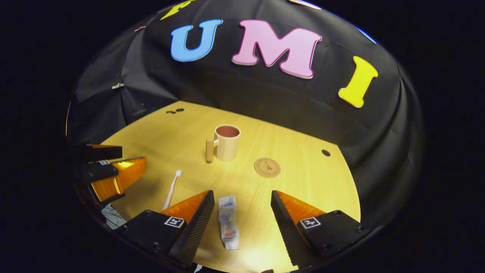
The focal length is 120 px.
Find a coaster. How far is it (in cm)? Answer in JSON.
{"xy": [267, 167], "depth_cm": 37.0}
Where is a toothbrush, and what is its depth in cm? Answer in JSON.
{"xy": [171, 189], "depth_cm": 25.0}
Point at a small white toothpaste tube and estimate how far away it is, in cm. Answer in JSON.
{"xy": [228, 222], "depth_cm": 19.7}
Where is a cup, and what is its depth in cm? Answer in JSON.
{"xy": [226, 142], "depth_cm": 34.5}
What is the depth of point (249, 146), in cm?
45.7
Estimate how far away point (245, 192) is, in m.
0.286
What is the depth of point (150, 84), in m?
0.621
